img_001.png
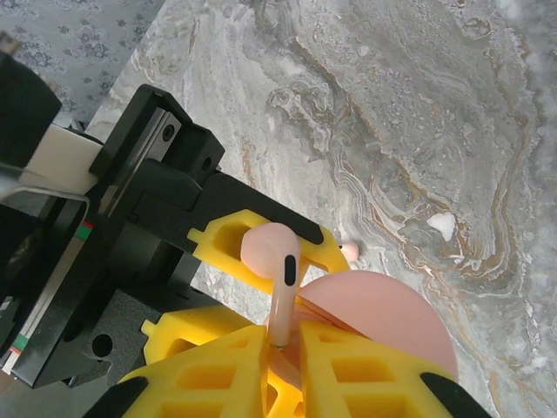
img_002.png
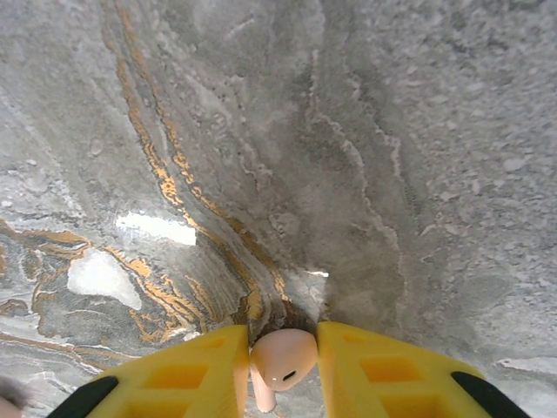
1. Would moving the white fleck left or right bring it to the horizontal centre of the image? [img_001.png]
left
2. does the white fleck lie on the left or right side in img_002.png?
left
